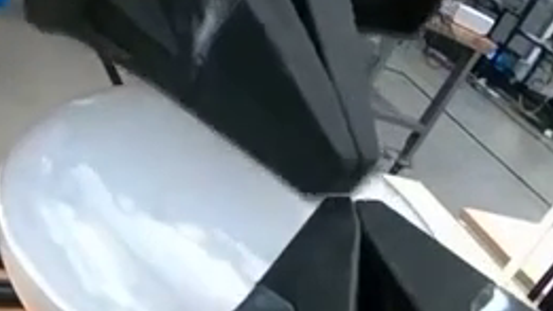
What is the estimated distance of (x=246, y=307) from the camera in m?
0.067

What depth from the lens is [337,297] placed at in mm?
72

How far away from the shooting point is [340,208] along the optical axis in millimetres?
100

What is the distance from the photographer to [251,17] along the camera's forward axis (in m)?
0.121

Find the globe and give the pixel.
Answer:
[143, 246]
